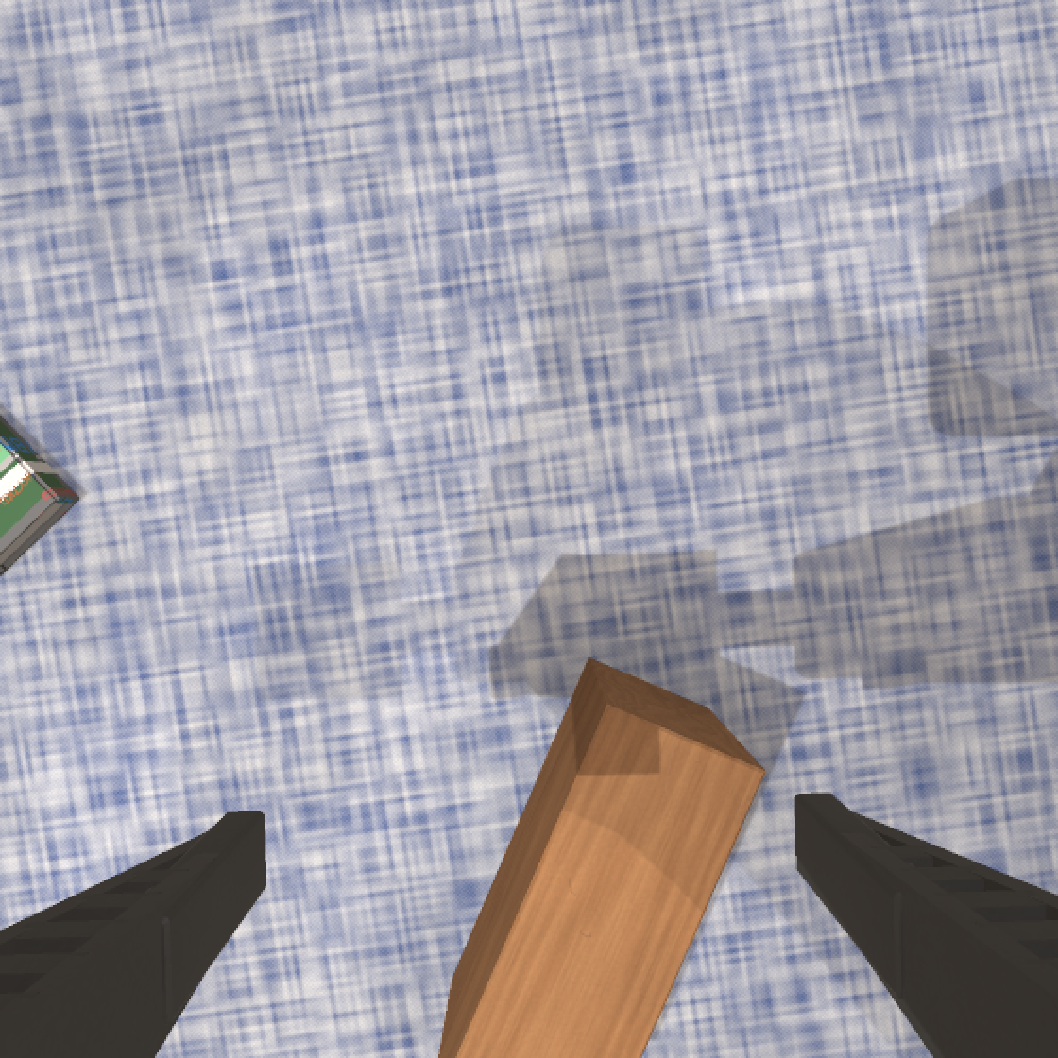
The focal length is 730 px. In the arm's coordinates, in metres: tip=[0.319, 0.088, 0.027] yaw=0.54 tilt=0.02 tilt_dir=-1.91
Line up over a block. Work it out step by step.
Block: at (601, 877)
Spot straight below the gripper: (531, 697)
Error right in the image ≈ 0.014 m
Error up in the image ≈ -0.027 m
Image right, in the arm's axes = (cos(yaw), sin(yaw)) = (cos(0.54), sin(0.54)) = (0.858, 0.514)
Image up, in the arm's axes = (-sin(yaw), cos(yaw)) = (-0.514, 0.858)
Move = error right × image right + error up × image up = 0.014 × (0.858, 0.514) + (-0.027) × (-0.514, 0.858) = (0.026, -0.016) m
Target = tip + move = (0.319, 0.088) + (0.026, -0.016) = (0.345, 0.072) m
Distance to move = √(0.026² + (-0.016)²) = 0.031 m
Lined up to begin with (within 0.02 m)? 0.031 ≥ 0.02, so no
